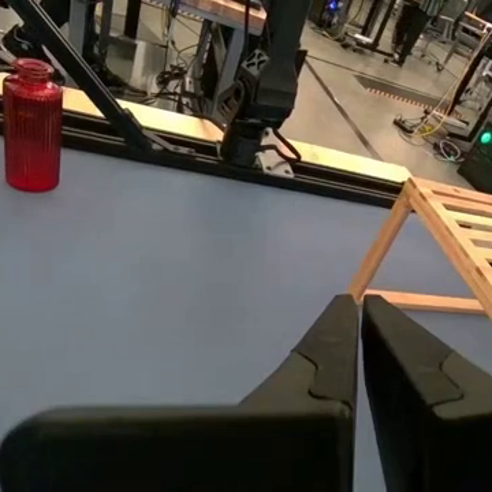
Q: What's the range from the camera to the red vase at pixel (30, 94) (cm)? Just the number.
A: 43.2
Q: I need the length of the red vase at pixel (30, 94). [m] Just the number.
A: 0.133
